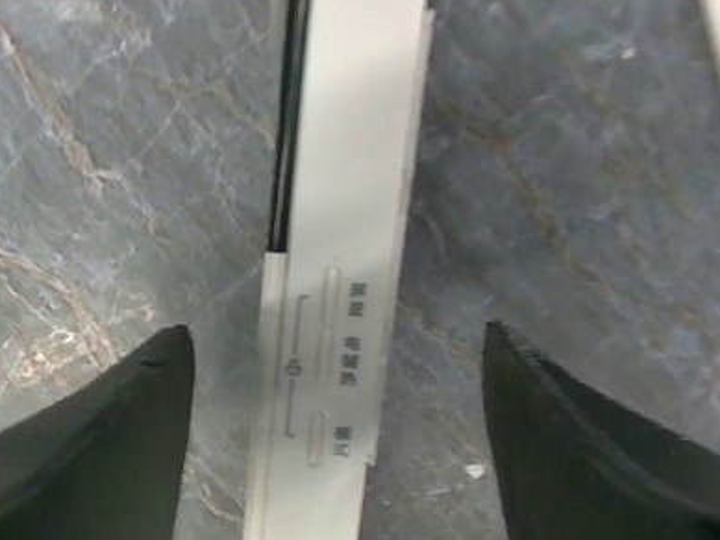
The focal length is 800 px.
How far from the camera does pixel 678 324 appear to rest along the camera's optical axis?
174 mm

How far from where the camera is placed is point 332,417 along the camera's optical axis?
0.144 meters

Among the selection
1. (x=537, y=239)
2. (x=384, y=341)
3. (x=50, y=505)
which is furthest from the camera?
(x=537, y=239)

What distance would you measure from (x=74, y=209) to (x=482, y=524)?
0.374ft

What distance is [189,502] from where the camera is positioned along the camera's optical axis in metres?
0.179

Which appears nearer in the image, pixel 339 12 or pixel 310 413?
pixel 339 12

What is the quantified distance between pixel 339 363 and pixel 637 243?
0.232 ft

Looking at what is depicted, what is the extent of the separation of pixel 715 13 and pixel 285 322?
0.329 ft

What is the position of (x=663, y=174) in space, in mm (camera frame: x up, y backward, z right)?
(20, -164, 62)

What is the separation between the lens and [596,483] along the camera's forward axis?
0.081 m

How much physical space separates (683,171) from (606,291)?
29mm

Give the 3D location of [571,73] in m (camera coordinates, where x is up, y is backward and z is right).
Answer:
(0.039, -0.157, 0.041)

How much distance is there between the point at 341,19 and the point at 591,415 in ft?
0.228

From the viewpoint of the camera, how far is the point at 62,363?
168 millimetres

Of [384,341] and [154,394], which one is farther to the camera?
[384,341]

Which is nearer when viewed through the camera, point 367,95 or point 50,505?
point 50,505

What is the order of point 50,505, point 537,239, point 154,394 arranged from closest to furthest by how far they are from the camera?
point 50,505 < point 154,394 < point 537,239

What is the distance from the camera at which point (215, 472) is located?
0.178m

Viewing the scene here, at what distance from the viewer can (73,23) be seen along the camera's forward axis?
148 mm

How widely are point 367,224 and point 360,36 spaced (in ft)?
0.102

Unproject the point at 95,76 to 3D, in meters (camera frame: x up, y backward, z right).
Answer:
(0.037, -0.151, -0.051)

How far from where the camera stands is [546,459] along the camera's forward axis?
10.1cm

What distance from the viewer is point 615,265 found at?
0.169m
